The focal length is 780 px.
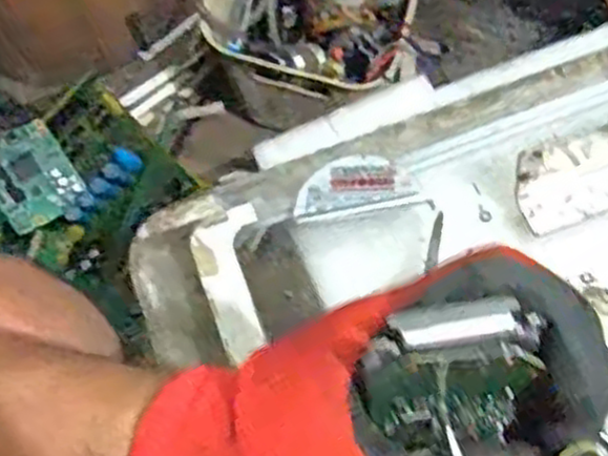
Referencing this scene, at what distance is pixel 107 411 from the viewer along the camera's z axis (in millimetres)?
242

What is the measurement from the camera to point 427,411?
0.211m

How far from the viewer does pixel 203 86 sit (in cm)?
100.5

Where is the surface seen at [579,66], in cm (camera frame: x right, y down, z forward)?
(19.8, -11.7, 55.9)

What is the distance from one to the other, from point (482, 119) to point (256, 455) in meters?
0.395

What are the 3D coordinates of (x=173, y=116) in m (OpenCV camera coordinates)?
(-0.140, -0.121, 0.963)

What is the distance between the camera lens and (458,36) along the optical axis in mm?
925

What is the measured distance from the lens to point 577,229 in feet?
1.616

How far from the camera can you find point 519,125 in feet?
1.805

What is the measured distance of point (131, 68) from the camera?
3.358 feet

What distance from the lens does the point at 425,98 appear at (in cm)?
57.9

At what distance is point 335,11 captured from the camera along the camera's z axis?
2.866 feet

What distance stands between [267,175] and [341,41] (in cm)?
35.0

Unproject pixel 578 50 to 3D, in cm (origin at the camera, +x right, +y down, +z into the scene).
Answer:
(20.0, -12.9, 56.7)
